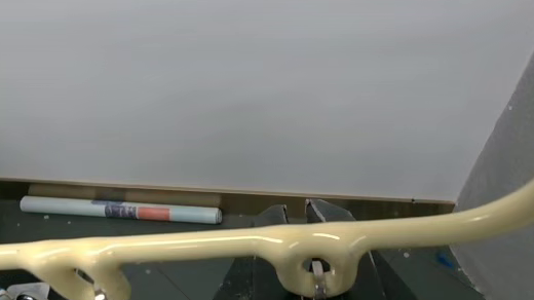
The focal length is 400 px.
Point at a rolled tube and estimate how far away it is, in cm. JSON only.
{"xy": [120, 210], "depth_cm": 110.5}
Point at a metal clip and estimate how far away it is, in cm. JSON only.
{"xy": [316, 284], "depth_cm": 6.6}
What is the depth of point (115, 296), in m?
0.07
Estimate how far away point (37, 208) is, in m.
1.14
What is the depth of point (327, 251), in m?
0.06
